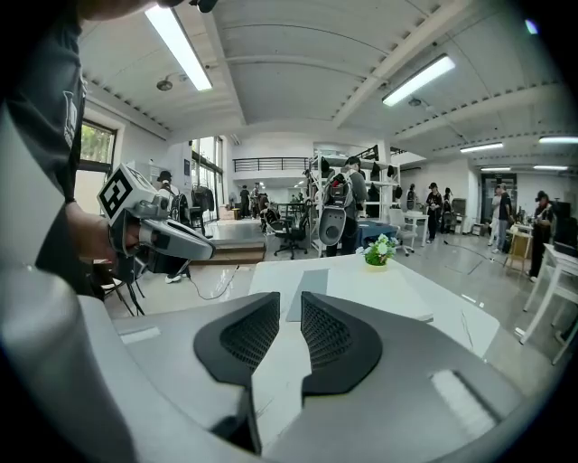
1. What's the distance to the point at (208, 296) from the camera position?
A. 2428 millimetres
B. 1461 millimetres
B.
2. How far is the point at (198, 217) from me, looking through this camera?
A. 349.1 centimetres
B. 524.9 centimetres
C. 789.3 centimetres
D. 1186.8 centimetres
A.
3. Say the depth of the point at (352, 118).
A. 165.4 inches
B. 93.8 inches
B.
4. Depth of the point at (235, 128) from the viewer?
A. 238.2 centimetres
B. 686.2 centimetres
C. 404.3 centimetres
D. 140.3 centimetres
A.
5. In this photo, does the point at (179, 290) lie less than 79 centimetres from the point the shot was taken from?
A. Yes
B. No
B.
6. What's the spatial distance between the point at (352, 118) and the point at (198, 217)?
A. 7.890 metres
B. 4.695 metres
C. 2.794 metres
B.
